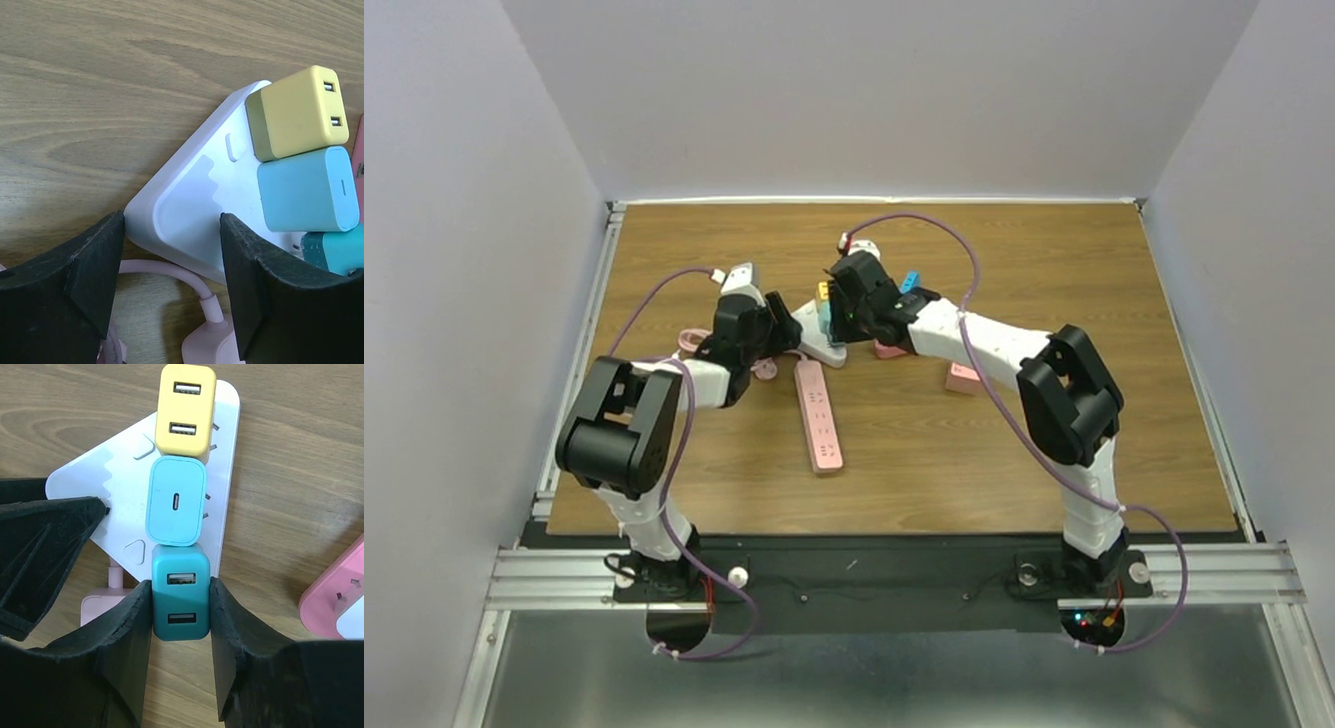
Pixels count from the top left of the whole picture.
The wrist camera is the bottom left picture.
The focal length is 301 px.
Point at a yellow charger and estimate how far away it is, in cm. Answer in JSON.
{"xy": [186, 410], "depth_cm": 13.3}
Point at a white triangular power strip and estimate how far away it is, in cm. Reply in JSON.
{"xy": [92, 477], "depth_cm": 18.5}
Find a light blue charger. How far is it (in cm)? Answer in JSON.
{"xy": [176, 501], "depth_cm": 14.2}
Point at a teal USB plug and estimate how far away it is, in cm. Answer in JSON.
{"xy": [181, 605], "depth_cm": 13.0}
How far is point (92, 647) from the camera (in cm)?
7.1
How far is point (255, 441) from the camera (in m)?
0.204
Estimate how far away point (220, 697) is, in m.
0.105
